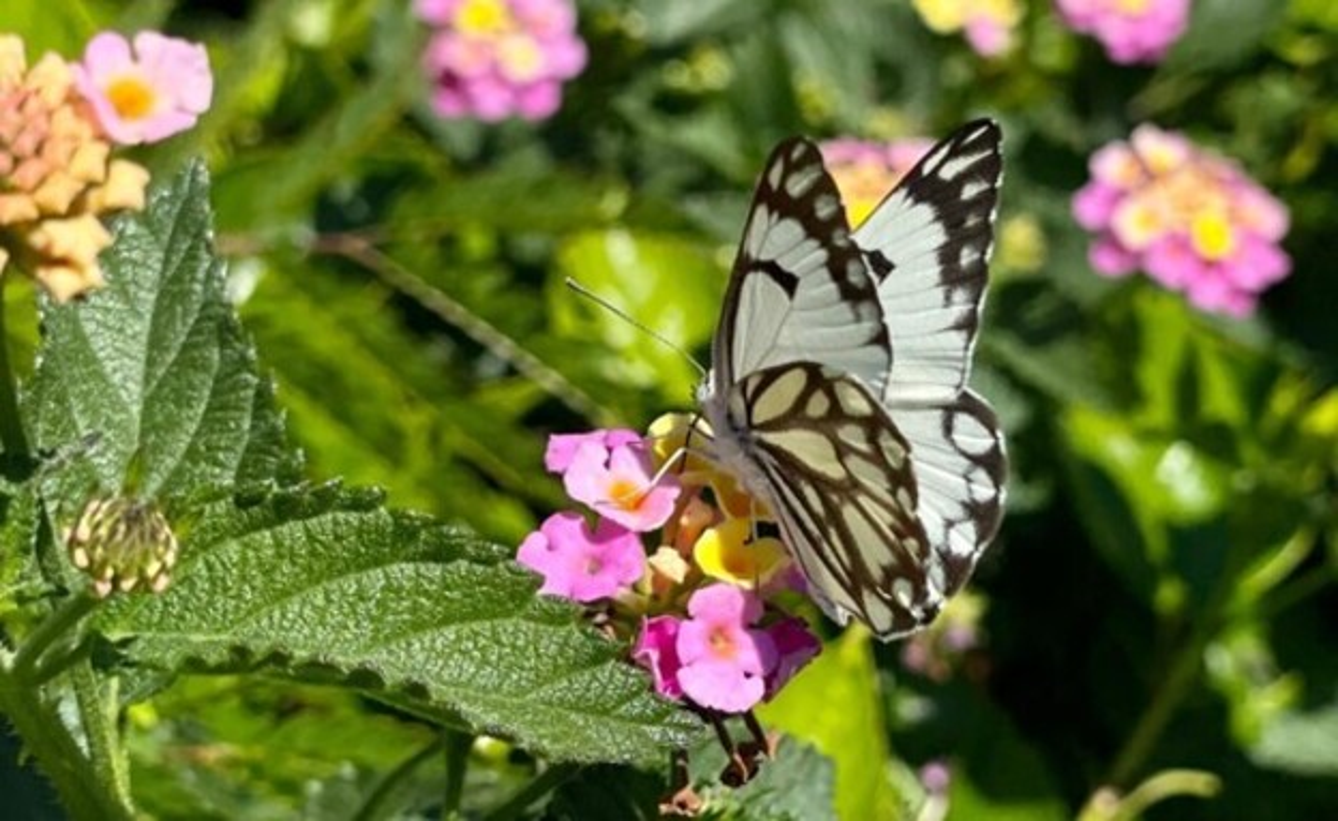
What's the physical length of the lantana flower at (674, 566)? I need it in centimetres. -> 2.4
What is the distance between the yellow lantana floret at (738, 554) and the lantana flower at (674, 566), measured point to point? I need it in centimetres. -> 0.5
